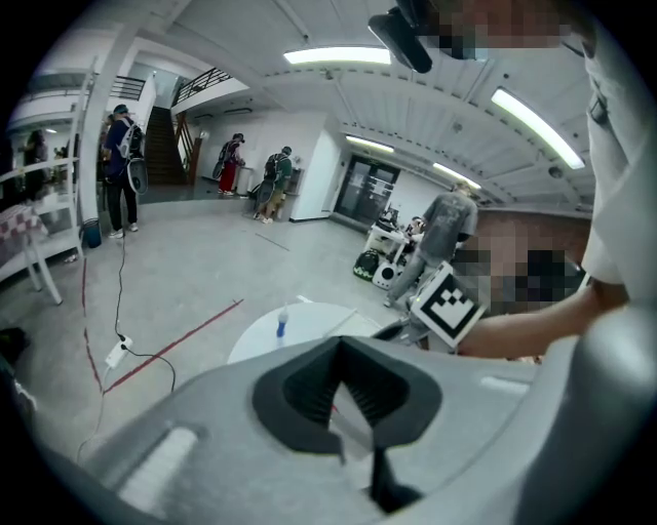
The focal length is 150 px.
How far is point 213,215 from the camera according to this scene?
251.3cm

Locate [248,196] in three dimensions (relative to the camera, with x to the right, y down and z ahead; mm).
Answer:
(-2279, -1686, 3587)

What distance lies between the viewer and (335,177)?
4588 mm

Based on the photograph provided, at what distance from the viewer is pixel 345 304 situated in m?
1.69

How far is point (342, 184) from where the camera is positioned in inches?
201.62

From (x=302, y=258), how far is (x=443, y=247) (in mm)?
1812

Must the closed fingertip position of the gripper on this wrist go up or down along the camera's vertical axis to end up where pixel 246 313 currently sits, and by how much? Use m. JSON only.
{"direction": "down", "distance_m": 0.369}

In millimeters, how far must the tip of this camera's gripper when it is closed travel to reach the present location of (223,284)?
1581

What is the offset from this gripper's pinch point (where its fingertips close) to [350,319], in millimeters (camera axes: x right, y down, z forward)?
(31, 108, 303)

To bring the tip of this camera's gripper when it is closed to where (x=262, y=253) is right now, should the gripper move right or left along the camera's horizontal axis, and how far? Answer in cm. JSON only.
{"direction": "left", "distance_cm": 101.4}

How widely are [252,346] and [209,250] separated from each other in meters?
1.91

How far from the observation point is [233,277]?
1.41 metres

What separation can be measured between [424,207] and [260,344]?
18.524ft

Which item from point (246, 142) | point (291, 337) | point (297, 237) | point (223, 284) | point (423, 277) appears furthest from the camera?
point (246, 142)

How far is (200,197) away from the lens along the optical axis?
2.37 m

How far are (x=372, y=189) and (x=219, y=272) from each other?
16.340 feet

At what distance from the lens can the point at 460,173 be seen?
2.75 m

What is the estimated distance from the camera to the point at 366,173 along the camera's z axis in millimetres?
4844

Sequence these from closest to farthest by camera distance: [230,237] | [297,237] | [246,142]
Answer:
[230,237]
[297,237]
[246,142]

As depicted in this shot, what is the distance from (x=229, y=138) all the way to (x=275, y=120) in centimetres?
180.2

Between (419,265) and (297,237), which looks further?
(297,237)

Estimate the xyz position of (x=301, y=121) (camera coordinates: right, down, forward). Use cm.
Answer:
(-85.9, -340.7, 300.7)

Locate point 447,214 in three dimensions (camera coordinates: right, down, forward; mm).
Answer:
(1060, -444, 1287)

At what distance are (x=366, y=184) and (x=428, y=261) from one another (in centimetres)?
431.6

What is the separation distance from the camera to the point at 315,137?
3.07 metres

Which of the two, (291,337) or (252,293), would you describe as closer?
(291,337)

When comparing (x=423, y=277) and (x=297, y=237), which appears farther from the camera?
(x=297, y=237)
